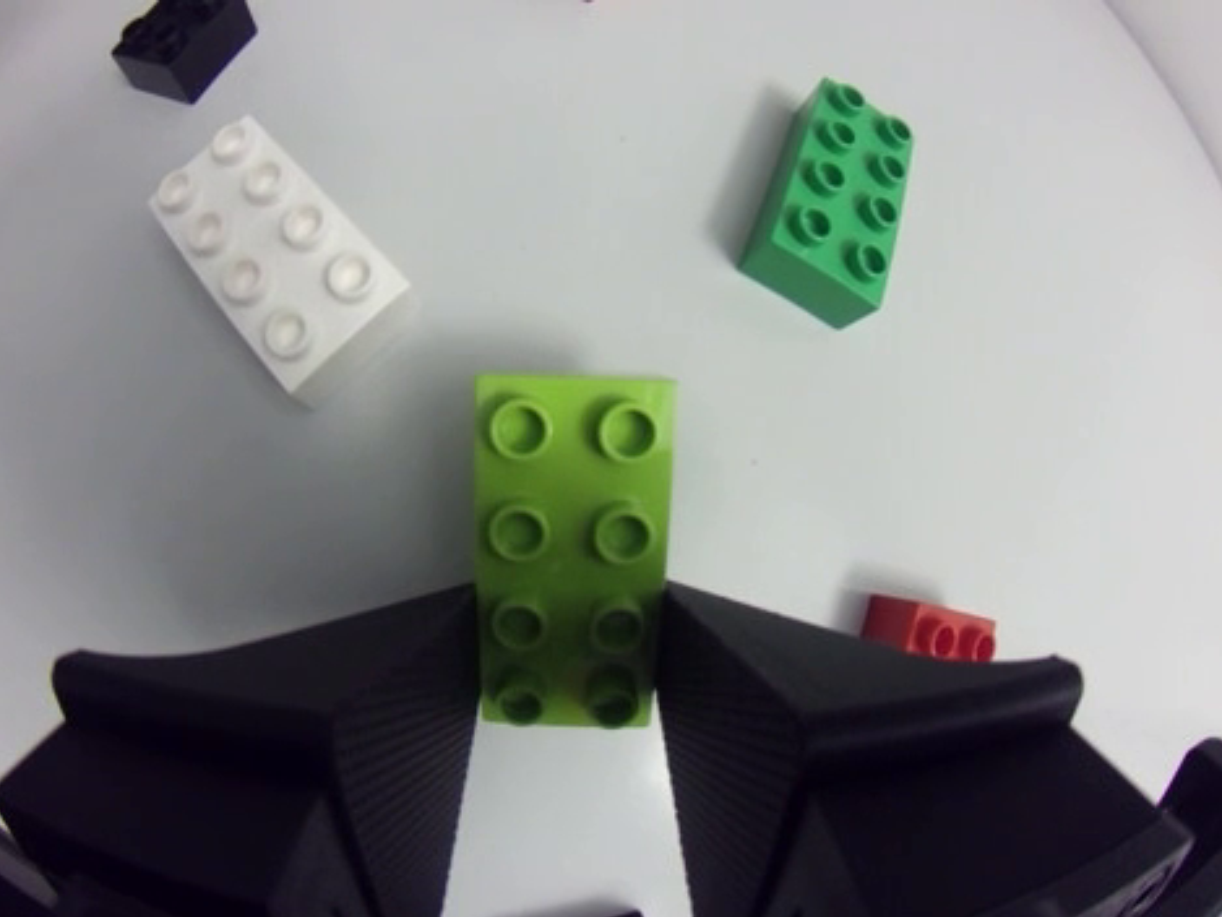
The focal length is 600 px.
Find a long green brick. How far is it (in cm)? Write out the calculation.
Position in the image: (574, 438)
Endpoints: (475, 550), (665, 550)
Size in the image = 665 - 475 = 190 px
True size ≈ 3.1 cm
Depth = focal length * true size / size in the image = 600 * 3.1 / 190 = 9.8 cm
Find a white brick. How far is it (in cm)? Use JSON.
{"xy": [313, 295], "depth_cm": 10.3}
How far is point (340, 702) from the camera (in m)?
0.043
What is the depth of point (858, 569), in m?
0.133
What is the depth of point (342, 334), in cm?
10.3
